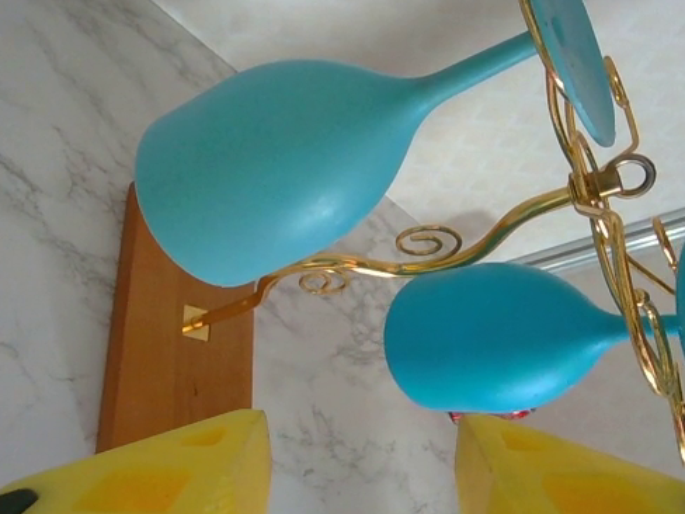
Of the two, pixel (28, 172) and pixel (169, 490), the farther is pixel (28, 172).
Of the pair pixel (131, 452) and pixel (586, 121), the one farther out is pixel (586, 121).
The z-distance from the camera to pixel (129, 450) is 8 centimeters.
